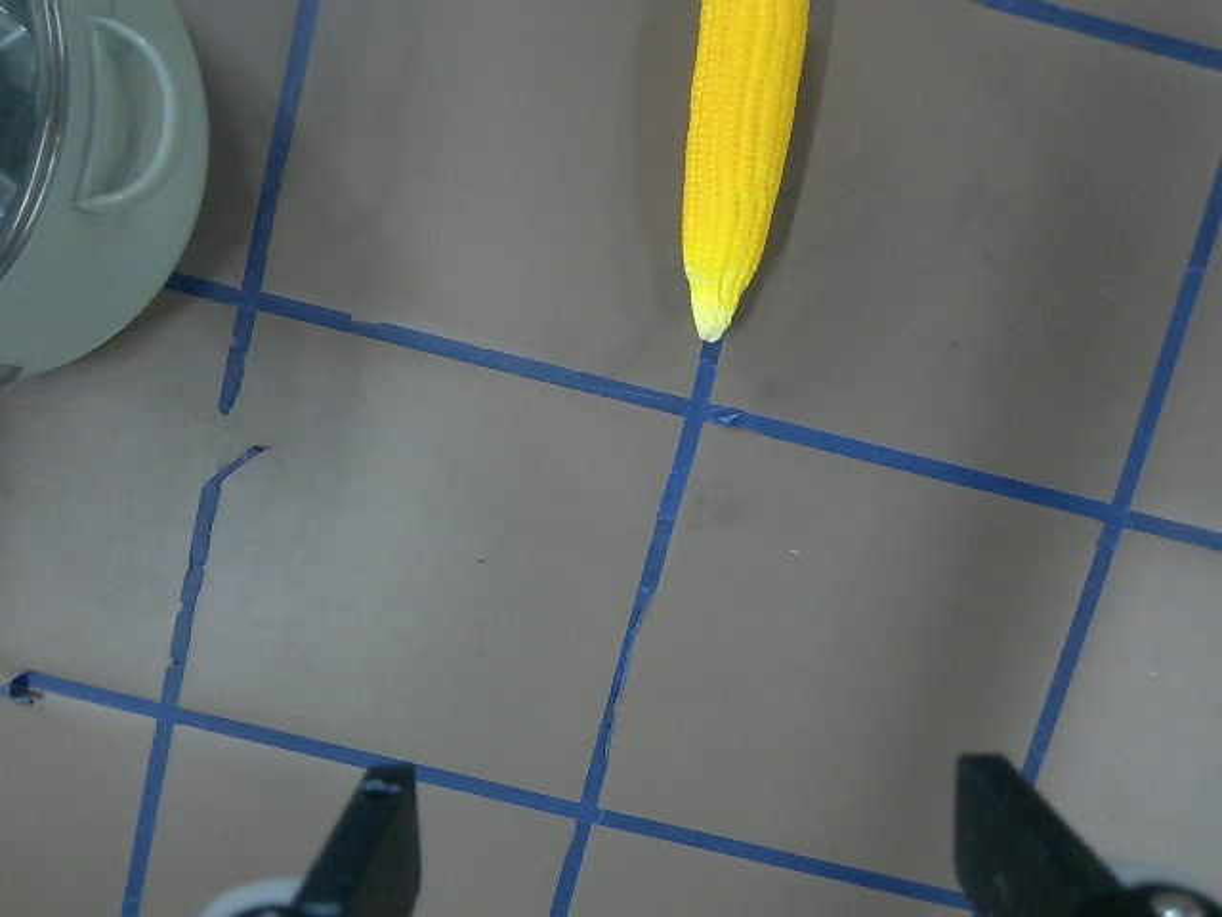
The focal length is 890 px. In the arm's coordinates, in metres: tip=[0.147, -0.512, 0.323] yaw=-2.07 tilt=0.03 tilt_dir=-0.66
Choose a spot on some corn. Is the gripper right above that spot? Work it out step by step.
Corn: at (753, 39)
Where the gripper would land: (639, 526)
Gap right in the image ~ 0.056 m
Gap up in the image ~ 0.232 m
Image right, in the arm's axes = (cos(yaw), sin(yaw)) = (cos(-2.07), sin(-2.07)) = (-0.479, -0.878)
Image up, in the arm's axes = (-sin(yaw), cos(yaw)) = (0.878, -0.479)
Move = gap right * image right + gap up * image up = 0.056 * (-0.479, -0.878) + 0.232 * (0.878, -0.479) = (0.177, -0.160) m
Goal = tip + move = (0.147, -0.512) + (0.177, -0.160) = (0.324, -0.672) m
Length of the move = sqrt(0.177**2 + (-0.160)**2) = 0.239 m
Lined up (within 0.02 m)? 0.239 >= 0.02, so no
